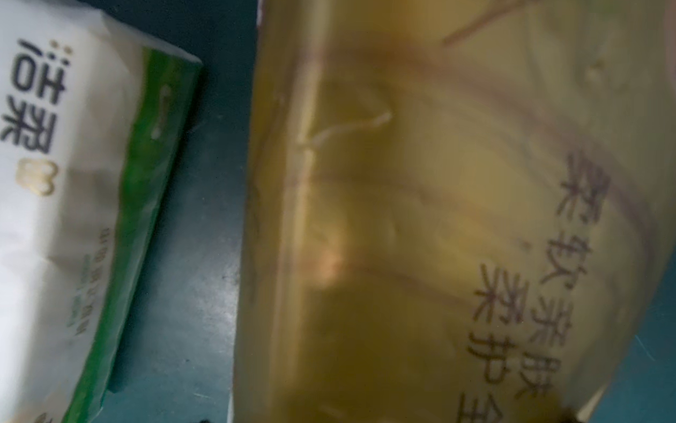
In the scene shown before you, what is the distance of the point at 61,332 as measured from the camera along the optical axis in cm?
11.6

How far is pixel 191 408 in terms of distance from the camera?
166 mm

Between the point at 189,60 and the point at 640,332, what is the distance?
0.620 feet

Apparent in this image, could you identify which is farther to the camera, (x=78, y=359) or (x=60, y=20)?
(x=78, y=359)

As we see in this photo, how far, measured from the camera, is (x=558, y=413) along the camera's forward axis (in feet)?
0.24

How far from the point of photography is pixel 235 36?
126mm

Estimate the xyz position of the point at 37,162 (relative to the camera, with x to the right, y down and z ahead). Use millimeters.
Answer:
(-68, -11, 93)

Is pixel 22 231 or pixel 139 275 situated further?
pixel 139 275

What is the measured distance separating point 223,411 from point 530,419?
13.6 cm

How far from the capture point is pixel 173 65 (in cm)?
11.4

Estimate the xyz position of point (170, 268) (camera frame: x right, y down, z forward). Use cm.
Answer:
(-6.4, 2.1, 15.1)

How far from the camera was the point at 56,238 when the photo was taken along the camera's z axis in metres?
0.10

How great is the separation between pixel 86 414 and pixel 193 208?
0.268 ft

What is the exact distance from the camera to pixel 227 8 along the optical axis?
124 mm

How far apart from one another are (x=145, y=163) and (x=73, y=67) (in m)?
0.04

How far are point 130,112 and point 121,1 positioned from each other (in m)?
0.05

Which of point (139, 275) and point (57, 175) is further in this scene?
point (139, 275)

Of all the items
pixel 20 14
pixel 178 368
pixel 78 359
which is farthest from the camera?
pixel 178 368

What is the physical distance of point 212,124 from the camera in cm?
13.5

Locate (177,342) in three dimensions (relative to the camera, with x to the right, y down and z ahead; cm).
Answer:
(-6.5, 5.1, 15.9)

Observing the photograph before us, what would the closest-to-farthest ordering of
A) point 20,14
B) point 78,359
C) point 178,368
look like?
point 20,14, point 78,359, point 178,368

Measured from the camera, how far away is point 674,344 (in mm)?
128
